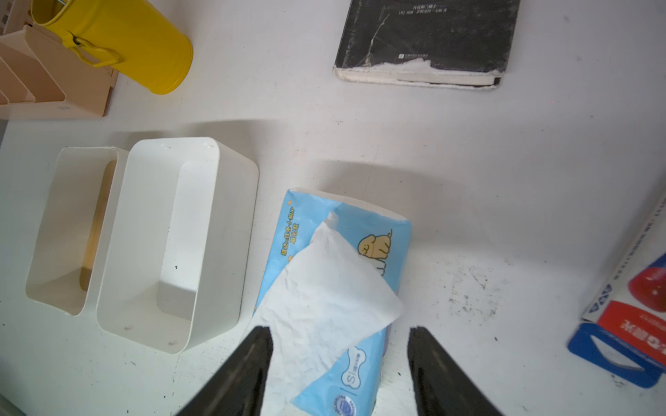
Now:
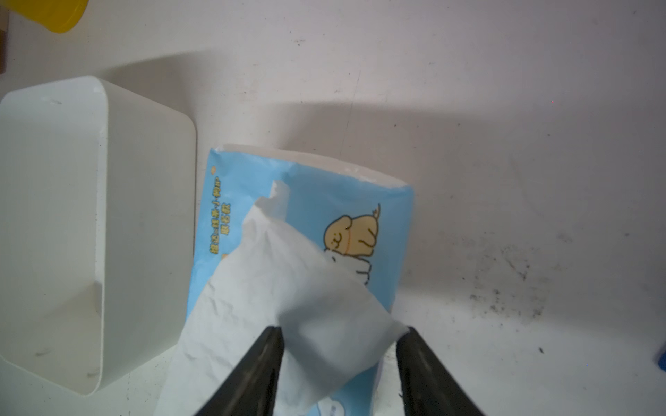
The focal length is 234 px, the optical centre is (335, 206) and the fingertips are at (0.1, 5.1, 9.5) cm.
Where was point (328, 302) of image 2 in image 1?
[359, 284]
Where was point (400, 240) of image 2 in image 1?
[403, 251]
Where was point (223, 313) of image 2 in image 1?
[291, 289]
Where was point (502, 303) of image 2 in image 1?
[470, 305]
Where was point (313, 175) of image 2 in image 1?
[352, 210]
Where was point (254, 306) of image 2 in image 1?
[311, 285]
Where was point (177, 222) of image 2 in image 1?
[242, 236]
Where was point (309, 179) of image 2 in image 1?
[350, 212]
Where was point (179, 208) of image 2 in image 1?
[244, 226]
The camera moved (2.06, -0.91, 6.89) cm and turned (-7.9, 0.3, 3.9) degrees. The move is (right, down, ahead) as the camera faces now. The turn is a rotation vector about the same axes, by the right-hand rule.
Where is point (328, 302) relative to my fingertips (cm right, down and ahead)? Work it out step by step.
Match in image 1: (359, 284)
Lens distortion: small
With the camera's turn undone = (359, 284) rotated by (7.9, -0.3, -3.9) degrees = (361, 248)
Shift in y = 248 − 302 = -54 px
Pixels from centre = 248 − 206 = 42 px
Depth = (focal length × move down − pixels from centre × move ahead) / shift = (234 × (-0.91) − 42 × 6.89) / (-54) = (-212.94 − 289.38) / (-54) = -502.32 / (-54) = 9.3 cm
Right of the camera ≈ -0.3 cm
Down from the camera ≈ 3.5 cm
From the fingertips = (right, down, depth) − fingertips = (-0.3, 3.5, 9.3) − (0.1, 5.1, 9.5) = (-0.4, -1.6, -0.2) cm
Would closing now pinch that exact spot? maybe
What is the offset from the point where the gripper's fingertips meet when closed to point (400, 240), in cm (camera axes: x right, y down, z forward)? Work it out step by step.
Match in image 1: (403, 251)
Lens distortion: small, but non-square pixels can throw off triangulation
Depth by eye ≈ 9.1 cm
Right of the camera = (x − centre x) × depth / focal length = (400 − 335) × 9.1 / 234 = 2.5 cm
Down from the camera = (y − centre y) × depth / focal length = (240 − 206) × 9.1 / 234 = 1.3 cm
From the fingertips = (right, down, depth) − fingertips = (2.5, 1.3, 9.1) − (0.1, 5.1, 9.5) = (2.4, -3.8, -0.4) cm
Would closing now pinch that exact spot? no
